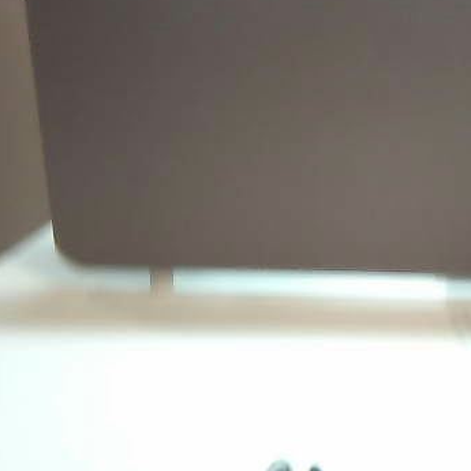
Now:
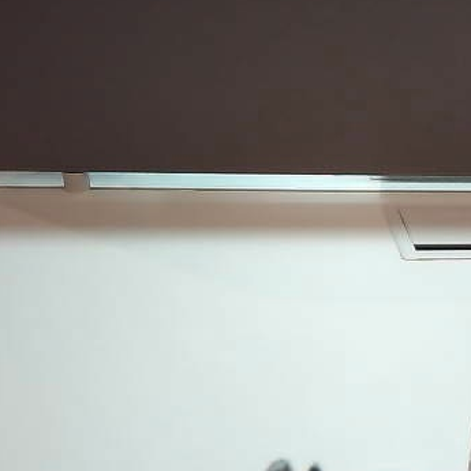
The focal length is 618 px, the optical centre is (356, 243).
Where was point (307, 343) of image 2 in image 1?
[383, 451]
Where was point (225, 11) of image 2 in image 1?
[306, 132]
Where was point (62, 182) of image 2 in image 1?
[149, 285]
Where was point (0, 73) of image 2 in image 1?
[104, 186]
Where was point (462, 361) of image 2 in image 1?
out of view
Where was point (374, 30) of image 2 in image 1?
[441, 147]
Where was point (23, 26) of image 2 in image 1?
[128, 147]
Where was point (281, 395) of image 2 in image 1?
out of view
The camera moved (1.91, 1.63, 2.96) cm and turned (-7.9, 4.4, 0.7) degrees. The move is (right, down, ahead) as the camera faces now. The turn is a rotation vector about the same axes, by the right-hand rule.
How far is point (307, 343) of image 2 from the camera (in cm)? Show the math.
Match in image 1: (383, 451)
Lens distortion: small
Without the rotation = (383, 451) rotated by (7.9, -4.4, -0.7) degrees = (337, 360)
Parallax in x = 337 − 307 = 30 px
Pixels from centre = 337 − 356 = -19 px
Depth = (focal length × move right − pixels from centre × move ahead) / parallax = (618 × 1.91 − (-19) × 2.96) / 30 = (1180.38 − (-56.24)) / 30 = 1236.62 / 30 = 41.2 cm
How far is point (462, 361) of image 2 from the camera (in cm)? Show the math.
Match in image 1: out of view, so can't triangulate
Estimated depth ≈ 40.5 cm
